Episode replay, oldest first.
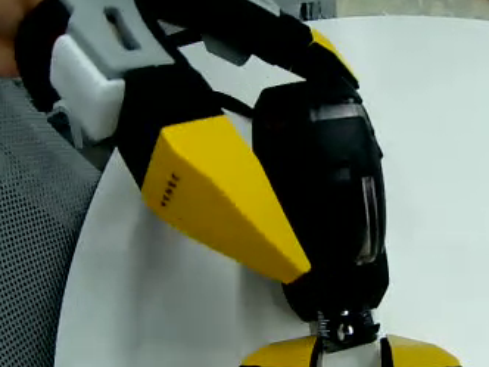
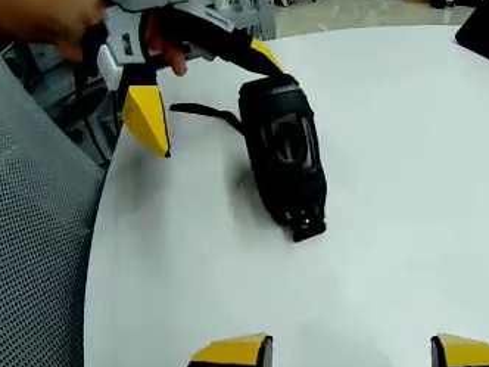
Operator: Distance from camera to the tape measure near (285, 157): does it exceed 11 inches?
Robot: no
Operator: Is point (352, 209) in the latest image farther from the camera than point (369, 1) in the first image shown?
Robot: no
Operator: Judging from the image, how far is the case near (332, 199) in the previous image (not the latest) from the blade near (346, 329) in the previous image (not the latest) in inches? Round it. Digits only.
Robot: 2
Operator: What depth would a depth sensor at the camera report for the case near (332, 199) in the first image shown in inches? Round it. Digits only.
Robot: 4
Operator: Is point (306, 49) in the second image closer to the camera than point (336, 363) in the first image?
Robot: no
